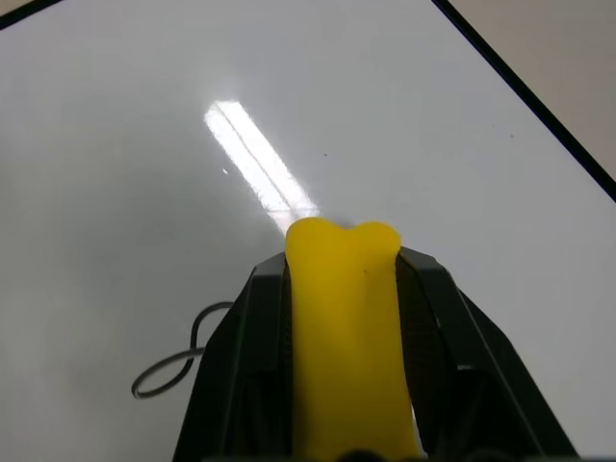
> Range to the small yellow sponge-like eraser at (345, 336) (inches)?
3.3
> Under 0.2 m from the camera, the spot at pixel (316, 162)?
yes
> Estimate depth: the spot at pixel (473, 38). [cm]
13.5
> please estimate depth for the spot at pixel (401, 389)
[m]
0.079
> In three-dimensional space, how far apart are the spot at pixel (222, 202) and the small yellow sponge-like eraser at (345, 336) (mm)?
64
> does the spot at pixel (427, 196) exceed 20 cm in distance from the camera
no
